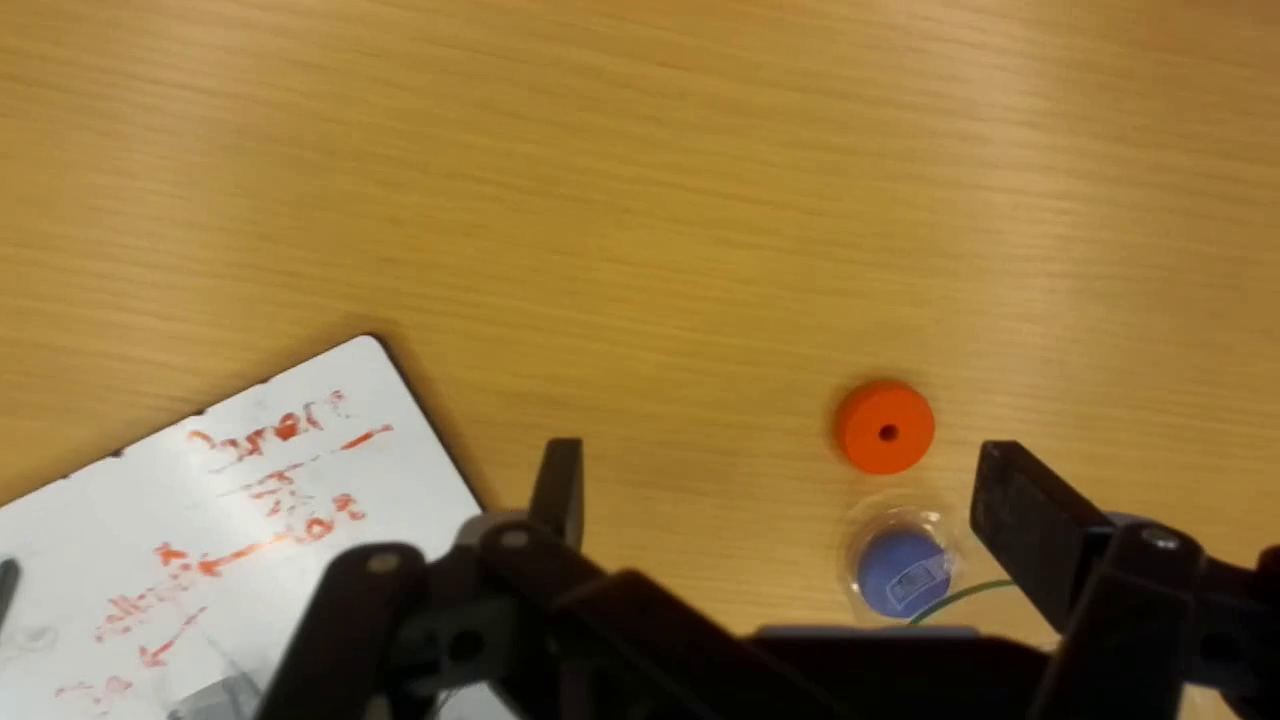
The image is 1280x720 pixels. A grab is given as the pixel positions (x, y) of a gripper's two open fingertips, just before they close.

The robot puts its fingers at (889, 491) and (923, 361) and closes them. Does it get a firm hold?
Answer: Yes

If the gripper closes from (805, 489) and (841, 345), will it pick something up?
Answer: No

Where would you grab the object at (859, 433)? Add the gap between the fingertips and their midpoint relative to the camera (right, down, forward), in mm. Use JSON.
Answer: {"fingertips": [[824, 471], [941, 375]], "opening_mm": 58, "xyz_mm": [94, 23, 288]}

